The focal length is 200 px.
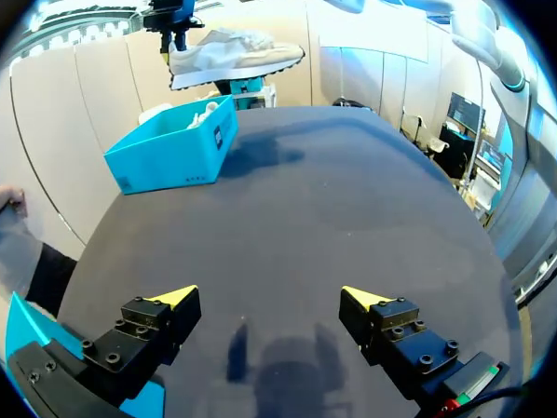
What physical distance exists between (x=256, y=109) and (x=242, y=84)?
3.312 ft

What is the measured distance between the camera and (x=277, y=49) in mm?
280

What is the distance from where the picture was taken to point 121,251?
296 mm

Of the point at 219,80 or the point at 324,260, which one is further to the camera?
the point at 219,80

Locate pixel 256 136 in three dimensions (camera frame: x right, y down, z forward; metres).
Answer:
(-0.071, -0.240, 0.618)

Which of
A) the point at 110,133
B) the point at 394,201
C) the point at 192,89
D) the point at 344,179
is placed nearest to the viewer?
the point at 394,201

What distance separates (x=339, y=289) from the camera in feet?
0.784

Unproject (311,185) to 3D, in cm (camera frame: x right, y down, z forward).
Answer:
(6.9, -4.9, 40.5)

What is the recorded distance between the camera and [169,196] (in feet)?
1.351

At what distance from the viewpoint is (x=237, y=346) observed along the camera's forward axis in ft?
0.620

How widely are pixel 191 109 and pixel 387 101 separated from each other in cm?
206.7

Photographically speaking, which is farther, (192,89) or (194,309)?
(192,89)

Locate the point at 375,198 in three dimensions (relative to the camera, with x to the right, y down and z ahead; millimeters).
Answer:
(198, -22, 367)

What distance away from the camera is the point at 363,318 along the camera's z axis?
0.247ft

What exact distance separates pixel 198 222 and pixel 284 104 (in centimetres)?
223.7

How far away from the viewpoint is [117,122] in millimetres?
1396

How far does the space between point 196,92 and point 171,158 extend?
2465mm

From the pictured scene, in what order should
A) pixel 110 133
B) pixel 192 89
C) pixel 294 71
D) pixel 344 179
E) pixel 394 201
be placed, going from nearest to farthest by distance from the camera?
1. pixel 394 201
2. pixel 344 179
3. pixel 110 133
4. pixel 294 71
5. pixel 192 89

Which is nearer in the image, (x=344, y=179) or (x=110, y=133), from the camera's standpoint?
(x=344, y=179)

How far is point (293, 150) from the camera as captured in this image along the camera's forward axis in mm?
526

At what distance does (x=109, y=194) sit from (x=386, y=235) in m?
2.113

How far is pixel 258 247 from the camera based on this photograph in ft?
0.979

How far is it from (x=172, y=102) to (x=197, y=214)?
2.438 metres
